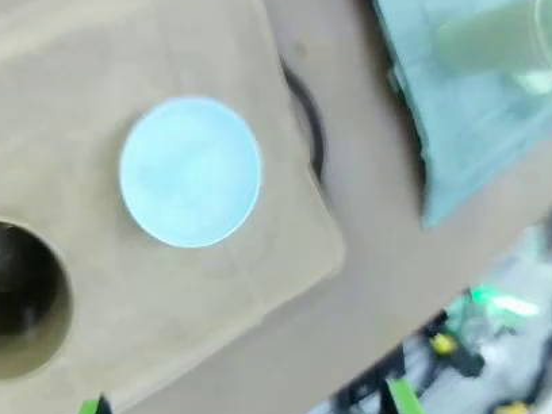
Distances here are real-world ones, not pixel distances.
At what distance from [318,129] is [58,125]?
23.0 centimetres

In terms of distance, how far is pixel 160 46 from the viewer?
1.308ft

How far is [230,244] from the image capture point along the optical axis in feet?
1.465

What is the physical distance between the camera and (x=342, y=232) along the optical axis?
51.8 cm

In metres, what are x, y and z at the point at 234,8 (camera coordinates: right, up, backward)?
(-0.034, 0.179, -0.419)

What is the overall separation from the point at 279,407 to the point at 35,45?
42.8 cm

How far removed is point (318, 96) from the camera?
0.492 metres

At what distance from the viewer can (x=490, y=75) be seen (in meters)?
0.615

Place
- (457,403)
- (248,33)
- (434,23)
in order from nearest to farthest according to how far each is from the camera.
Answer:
(248,33)
(434,23)
(457,403)

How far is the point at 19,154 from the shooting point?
0.353 metres

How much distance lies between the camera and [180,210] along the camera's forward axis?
0.370 meters

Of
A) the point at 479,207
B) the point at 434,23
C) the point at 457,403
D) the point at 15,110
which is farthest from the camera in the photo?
the point at 457,403

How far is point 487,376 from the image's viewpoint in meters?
0.920

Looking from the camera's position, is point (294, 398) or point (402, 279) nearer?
point (294, 398)

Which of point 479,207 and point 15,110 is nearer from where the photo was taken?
point 15,110

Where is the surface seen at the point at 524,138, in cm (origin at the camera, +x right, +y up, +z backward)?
(37.5, 10.5, -67.2)

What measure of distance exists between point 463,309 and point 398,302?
14.07 inches

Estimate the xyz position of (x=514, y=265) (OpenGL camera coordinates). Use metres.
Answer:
(0.467, -0.108, -0.876)

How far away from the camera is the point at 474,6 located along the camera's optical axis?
59.4 cm

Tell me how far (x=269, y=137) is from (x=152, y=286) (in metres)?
0.173

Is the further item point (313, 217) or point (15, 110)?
point (313, 217)

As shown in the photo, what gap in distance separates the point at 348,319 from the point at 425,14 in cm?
37.3

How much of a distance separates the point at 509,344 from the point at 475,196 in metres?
0.418
